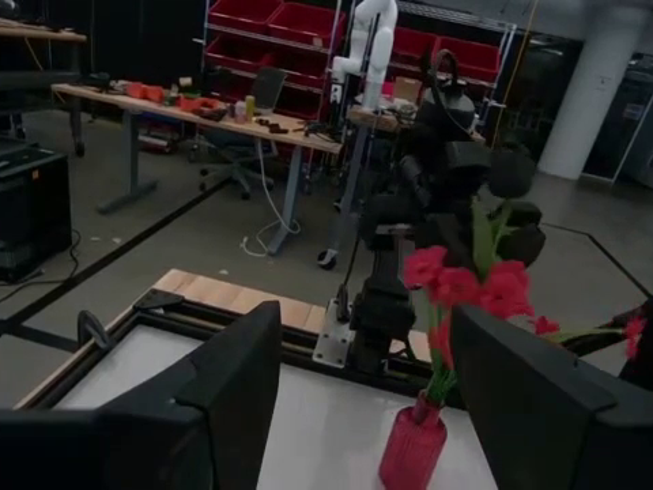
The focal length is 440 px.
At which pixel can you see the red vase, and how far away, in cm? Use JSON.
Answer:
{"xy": [411, 447], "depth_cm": 48.1}

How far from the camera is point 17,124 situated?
12.036 ft

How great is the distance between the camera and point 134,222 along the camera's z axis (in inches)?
117.91

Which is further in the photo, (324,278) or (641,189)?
(641,189)

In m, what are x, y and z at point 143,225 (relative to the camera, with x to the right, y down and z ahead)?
(-1.245, -0.133, 2.999)

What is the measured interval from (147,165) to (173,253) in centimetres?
179.0

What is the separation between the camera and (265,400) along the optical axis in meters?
0.088

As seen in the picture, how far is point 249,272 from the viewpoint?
8.712 feet

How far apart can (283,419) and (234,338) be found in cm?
54.1

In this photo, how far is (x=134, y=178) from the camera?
3.328m

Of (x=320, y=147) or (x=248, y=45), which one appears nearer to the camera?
(x=320, y=147)

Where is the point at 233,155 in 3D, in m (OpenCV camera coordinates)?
(-0.802, -0.764, 3.797)

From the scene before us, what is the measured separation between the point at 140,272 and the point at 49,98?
2261 mm

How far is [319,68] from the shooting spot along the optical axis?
3.932 meters

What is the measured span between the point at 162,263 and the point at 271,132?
39.84 inches

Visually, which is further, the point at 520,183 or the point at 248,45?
the point at 248,45

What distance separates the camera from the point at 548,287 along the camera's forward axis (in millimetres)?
3248

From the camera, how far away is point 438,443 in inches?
19.08
